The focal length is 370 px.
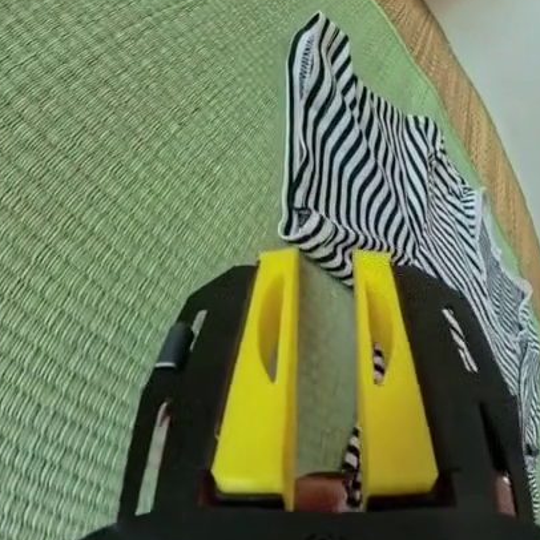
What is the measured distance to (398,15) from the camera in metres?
0.367

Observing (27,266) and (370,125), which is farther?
(370,125)

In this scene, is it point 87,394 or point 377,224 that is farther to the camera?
point 377,224

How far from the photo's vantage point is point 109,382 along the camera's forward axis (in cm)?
12.5

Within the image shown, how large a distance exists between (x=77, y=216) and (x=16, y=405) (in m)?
0.068

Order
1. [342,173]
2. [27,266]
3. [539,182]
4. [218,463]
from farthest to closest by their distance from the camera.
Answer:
[539,182], [342,173], [27,266], [218,463]

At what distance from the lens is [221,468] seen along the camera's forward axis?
6.5 centimetres

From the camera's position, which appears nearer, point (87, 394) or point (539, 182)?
point (87, 394)

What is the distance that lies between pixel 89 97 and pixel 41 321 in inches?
3.43

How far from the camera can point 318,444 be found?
17.8cm

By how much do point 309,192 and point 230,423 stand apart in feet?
0.510

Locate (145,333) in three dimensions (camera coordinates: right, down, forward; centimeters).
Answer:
(-4.7, 2.3, 13.8)

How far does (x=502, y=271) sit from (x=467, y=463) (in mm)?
462

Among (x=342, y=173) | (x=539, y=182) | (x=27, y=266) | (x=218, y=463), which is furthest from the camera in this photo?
(x=539, y=182)

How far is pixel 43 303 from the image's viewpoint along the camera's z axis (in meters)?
0.115

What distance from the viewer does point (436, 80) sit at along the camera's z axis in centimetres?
40.1

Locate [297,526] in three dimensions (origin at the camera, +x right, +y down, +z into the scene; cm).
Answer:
(0.3, 4.0, 5.0)

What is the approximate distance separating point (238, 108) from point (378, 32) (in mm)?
231

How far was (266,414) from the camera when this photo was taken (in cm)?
7.4

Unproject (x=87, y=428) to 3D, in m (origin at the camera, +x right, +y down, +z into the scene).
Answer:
(-0.065, 0.054, 0.116)

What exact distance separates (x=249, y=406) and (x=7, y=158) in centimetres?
11.6

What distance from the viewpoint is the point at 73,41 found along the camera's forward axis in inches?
5.11

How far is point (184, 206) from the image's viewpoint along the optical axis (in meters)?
0.158
